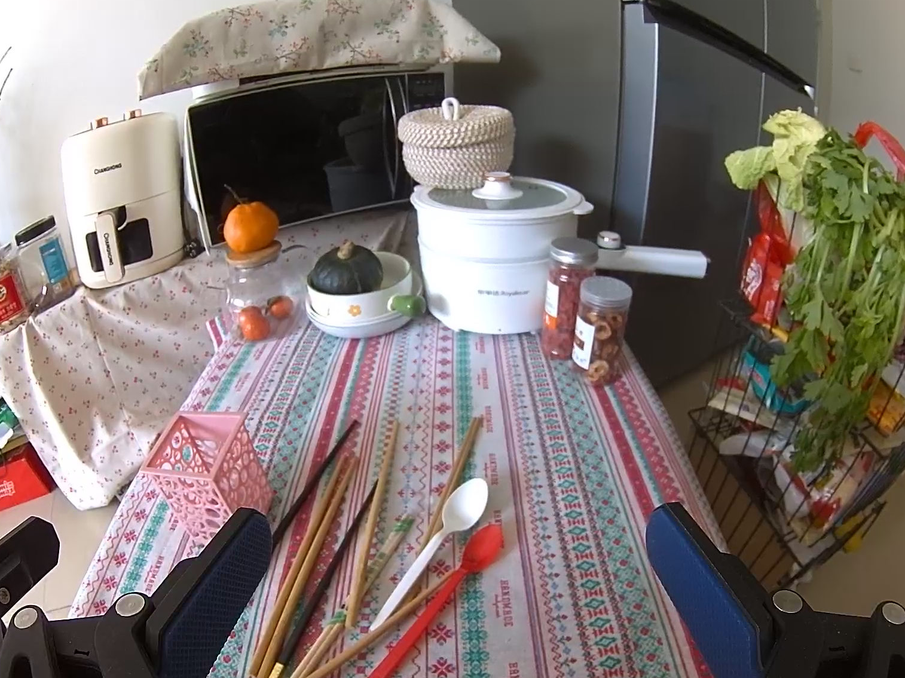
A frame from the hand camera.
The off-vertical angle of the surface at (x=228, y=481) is 4°.
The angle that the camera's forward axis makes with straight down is 59°.
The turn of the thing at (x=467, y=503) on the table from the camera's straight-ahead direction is 38°.
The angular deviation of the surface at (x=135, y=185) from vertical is 2°.
